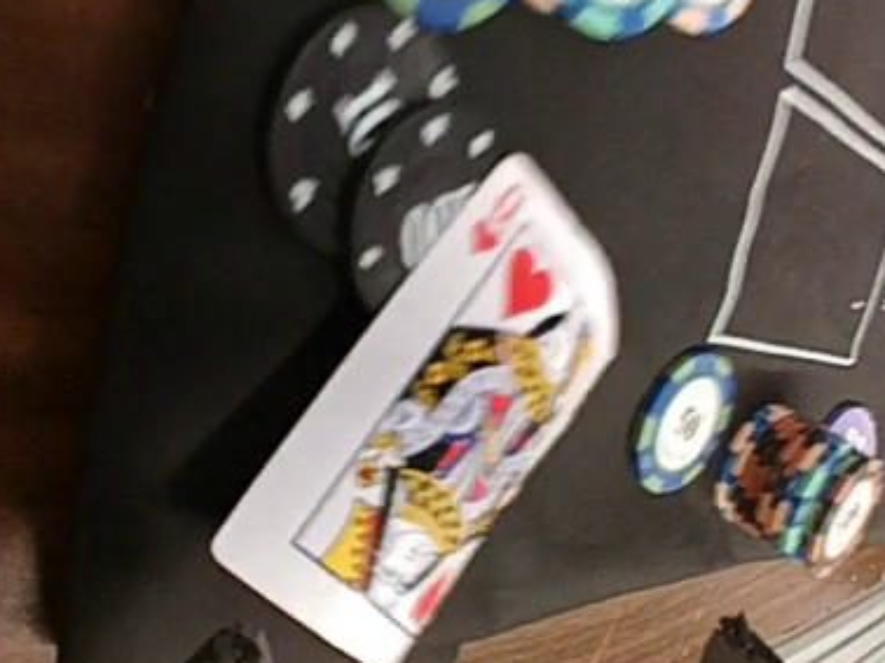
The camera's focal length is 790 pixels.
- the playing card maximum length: 8.7 cm
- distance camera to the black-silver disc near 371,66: 11.3 cm
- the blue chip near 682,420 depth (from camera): 19.7 cm
